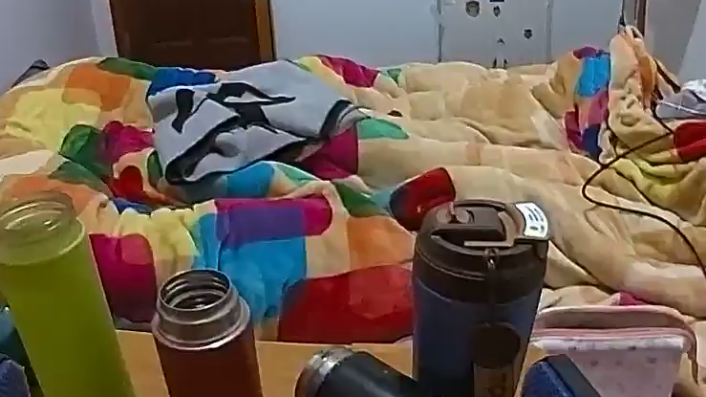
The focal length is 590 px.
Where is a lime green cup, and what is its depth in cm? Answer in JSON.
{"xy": [65, 321], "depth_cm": 33.9}
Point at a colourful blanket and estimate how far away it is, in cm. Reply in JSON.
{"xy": [474, 174], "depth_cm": 72.7}
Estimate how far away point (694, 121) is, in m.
0.685
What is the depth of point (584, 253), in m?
0.661
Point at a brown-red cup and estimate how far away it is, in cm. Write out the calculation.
Pixel: (207, 368)
Edge pixels: (165, 383), (257, 362)
Span in the image = sqrt((257 - 165)^2 + (383 - 362)^2) = 94 px
Real span: about 5.8 cm
Depth = focal length * real span / span in the image = 590 * 5.8 / 94 = 36.4 cm
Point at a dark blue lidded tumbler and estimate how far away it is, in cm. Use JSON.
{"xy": [474, 303], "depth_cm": 31.5}
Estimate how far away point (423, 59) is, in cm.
225.1
